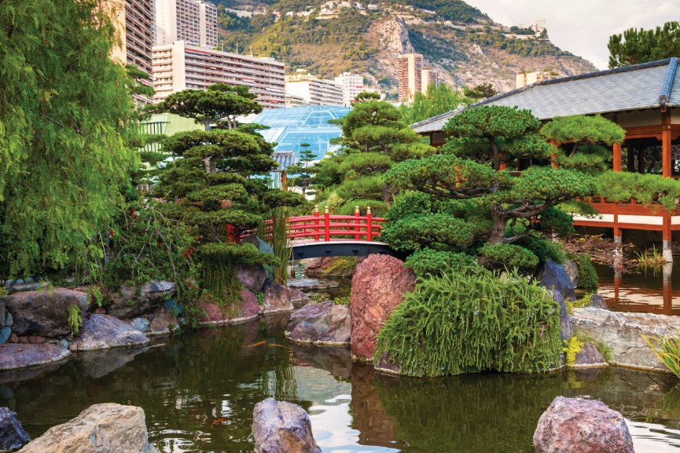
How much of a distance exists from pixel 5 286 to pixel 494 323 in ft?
26.2

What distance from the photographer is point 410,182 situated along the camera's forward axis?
12078mm

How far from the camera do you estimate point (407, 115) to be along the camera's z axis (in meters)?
40.2

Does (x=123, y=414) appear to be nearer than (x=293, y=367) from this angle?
Yes

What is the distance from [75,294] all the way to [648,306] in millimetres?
10934

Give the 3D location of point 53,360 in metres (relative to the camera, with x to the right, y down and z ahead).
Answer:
(-4.65, 2.19, 12.37)

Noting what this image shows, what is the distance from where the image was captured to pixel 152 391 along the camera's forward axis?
1054 cm

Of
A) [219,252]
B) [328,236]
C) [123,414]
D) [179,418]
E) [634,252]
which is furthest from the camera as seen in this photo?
[634,252]

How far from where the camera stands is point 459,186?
41.2 ft

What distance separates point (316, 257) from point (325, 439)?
12133mm

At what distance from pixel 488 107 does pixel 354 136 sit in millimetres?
6844

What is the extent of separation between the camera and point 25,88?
8875mm

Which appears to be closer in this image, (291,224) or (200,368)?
(200,368)

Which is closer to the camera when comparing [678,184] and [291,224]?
[678,184]

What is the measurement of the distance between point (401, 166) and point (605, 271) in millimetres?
10420

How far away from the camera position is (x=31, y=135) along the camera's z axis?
8915 millimetres

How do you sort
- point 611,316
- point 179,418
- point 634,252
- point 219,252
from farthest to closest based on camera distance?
point 634,252, point 219,252, point 611,316, point 179,418

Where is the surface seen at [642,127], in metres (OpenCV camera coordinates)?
(8.90, -2.91, 20.90)

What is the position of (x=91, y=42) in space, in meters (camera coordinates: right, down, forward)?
(-3.25, -2.42, 9.91)

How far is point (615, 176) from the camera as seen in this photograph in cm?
1691

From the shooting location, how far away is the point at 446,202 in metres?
14.0

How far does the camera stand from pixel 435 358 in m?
10.6

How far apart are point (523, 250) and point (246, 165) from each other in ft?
21.4
